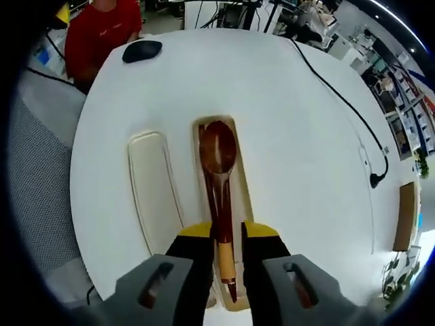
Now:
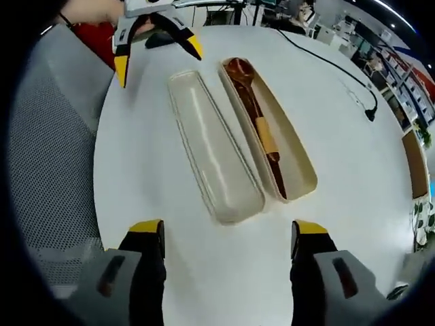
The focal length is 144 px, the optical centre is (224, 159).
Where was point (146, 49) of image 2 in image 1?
[124, 63]
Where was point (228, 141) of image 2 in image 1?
hidden
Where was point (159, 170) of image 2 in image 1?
[128, 262]
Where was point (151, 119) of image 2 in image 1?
[113, 205]
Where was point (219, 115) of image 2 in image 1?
[182, 219]
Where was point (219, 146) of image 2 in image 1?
hidden
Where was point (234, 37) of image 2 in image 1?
[233, 54]
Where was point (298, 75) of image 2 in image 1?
[304, 135]
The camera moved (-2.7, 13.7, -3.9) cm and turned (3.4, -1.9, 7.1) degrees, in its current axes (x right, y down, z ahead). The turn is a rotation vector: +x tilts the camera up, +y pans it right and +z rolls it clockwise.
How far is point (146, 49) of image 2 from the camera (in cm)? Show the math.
In image 1: (124, 63)
Lens distortion: too large to triangulate
Estimated depth ≈ 27.5 cm
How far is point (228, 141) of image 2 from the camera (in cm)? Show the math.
In image 1: hidden, so can't triangulate
Estimated depth ≈ 16.5 cm
